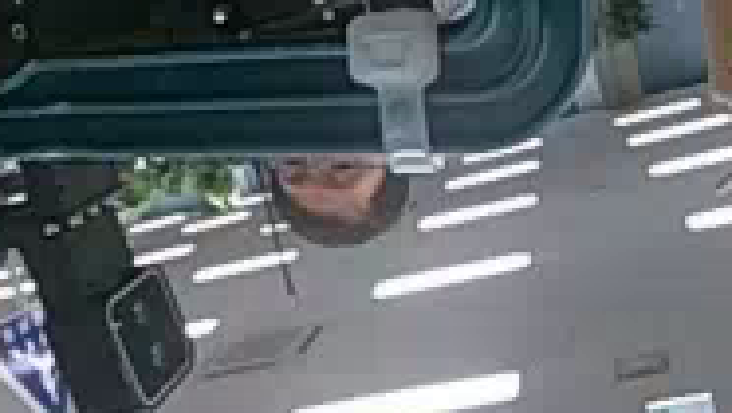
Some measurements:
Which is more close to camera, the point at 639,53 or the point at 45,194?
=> the point at 45,194
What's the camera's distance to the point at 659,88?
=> 502 centimeters
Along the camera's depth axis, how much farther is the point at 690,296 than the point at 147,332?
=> 319 centimeters
